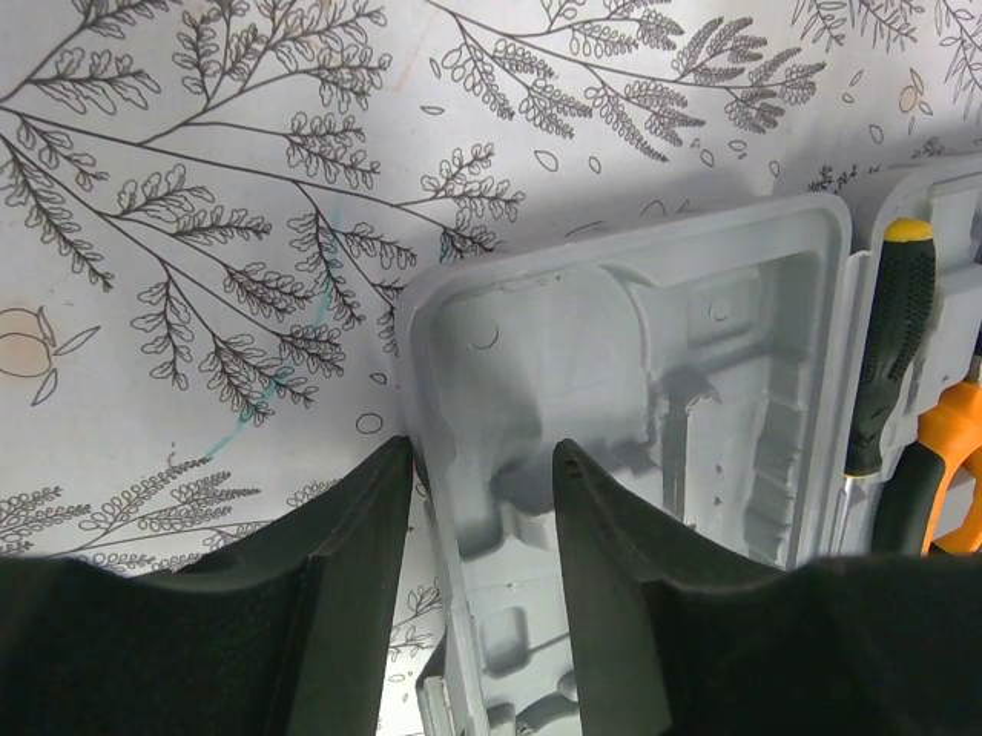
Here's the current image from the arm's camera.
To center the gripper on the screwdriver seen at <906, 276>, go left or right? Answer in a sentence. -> To grasp the screwdriver seen at <906, 276>, the jaws have to slide right.
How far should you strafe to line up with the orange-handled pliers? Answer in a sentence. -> The left-right offset of the orange-handled pliers with respect to the end effector is 166 mm right.
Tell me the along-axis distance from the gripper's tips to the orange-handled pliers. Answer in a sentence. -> Along the gripper's pointing direction, the orange-handled pliers lie ahead of the fingertips by 38 mm.
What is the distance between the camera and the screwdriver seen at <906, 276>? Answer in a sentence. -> Looking through the camera, the screwdriver seen at <906, 276> is about 161 mm away.
